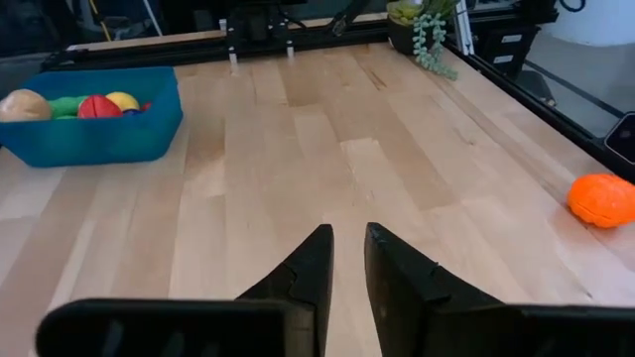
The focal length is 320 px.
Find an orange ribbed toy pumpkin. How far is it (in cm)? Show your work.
Location: (600, 199)
Edges: (601, 174), (601, 226)
Apparent size = 226 − 174 = 52 px
Physical size ≈ 4.8 cm
Distance from the camera = focal length × physical size / apparent size = 320 × 4.8 / 52 = 29.5 cm
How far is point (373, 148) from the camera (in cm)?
39.2
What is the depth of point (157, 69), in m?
0.420
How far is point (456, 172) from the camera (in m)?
0.357
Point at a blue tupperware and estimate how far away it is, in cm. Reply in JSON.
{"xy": [131, 138], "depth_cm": 35.9}
